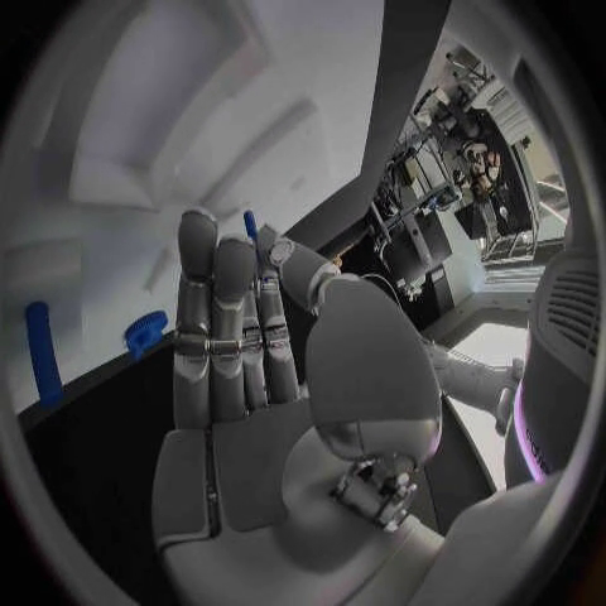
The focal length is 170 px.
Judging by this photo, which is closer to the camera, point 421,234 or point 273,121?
point 273,121

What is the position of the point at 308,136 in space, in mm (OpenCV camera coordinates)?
(7, -97, 101)

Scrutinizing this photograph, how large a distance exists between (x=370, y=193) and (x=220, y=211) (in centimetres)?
36.8

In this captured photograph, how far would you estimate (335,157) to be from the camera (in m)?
0.144

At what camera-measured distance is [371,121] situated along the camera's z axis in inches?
4.71

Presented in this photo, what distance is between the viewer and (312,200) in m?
0.208

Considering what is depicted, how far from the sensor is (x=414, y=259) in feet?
3.472

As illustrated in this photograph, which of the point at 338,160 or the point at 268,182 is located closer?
the point at 268,182

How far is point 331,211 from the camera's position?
319 mm

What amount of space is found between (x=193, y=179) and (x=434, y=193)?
138.3 cm

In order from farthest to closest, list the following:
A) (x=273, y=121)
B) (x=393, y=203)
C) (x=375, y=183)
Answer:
(x=393, y=203)
(x=375, y=183)
(x=273, y=121)

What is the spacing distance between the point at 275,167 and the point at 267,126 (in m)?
0.036

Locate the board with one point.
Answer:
(139,140)

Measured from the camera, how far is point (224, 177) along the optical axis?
89 mm

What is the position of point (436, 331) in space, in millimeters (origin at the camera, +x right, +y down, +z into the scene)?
(2676, 445, 2639)

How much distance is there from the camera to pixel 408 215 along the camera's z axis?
3.312 ft

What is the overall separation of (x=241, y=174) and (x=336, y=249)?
4.388 feet

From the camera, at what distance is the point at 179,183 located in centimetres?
7.0
